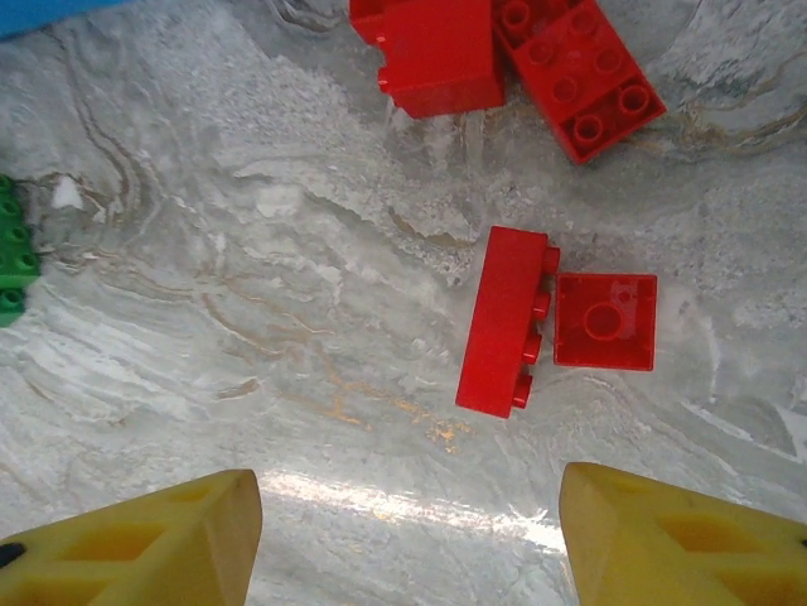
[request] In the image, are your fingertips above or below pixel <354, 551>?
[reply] above
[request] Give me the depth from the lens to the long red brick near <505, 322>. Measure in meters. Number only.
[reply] 0.166
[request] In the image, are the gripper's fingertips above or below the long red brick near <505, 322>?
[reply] below
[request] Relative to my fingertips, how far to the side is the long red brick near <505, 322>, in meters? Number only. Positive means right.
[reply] +0.033
